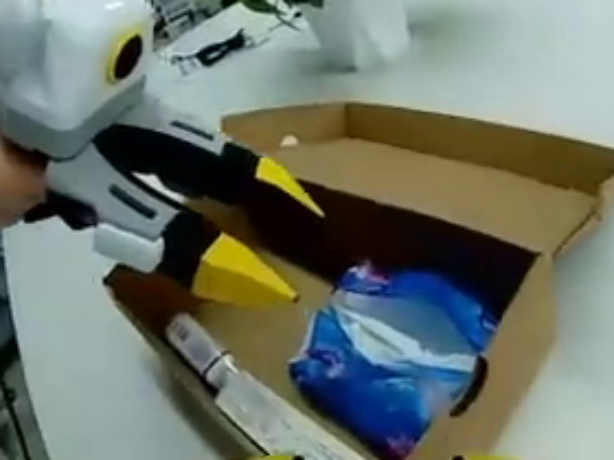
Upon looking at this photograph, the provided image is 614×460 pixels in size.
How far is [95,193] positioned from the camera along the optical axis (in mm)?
194

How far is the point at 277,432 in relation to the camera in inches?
8.61

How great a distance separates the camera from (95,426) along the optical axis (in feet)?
1.208

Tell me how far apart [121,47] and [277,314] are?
0.247m

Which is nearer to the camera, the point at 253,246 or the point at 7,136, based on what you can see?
the point at 7,136

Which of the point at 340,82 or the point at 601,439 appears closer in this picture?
the point at 601,439

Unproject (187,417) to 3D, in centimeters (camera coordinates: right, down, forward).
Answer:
(-9.8, 14.4, 33.4)

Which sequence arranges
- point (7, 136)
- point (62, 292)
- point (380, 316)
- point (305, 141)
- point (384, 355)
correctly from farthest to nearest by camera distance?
point (62, 292)
point (305, 141)
point (380, 316)
point (384, 355)
point (7, 136)

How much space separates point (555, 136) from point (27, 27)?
1.149 ft

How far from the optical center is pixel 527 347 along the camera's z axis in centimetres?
20.7

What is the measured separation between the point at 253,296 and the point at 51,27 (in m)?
0.154

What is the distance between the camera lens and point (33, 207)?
0.210 metres

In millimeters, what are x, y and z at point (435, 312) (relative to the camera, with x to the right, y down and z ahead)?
(70, 45, 245)

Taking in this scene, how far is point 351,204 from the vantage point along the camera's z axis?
0.300 metres

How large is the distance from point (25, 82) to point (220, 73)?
0.842 metres

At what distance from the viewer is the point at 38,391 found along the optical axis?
0.445 m

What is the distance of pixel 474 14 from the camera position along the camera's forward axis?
68.0 cm
